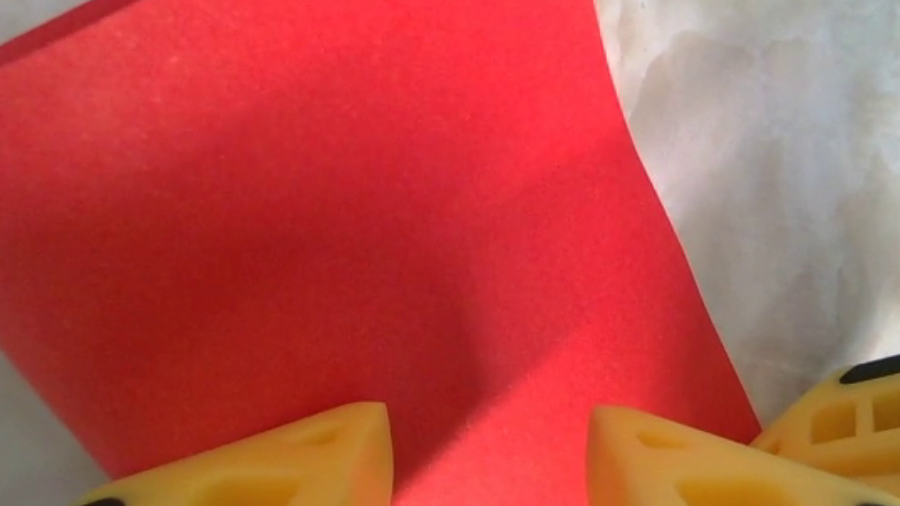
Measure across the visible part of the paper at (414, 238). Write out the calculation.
Actual size ≈ 10.0 cm
Endpoints: (14, 361), (643, 168)
Apparent size = √((643 - 14)² + (361 - 168)²) = 658 px
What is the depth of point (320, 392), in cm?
9.0
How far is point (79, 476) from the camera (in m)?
0.075
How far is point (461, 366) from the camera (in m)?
0.103
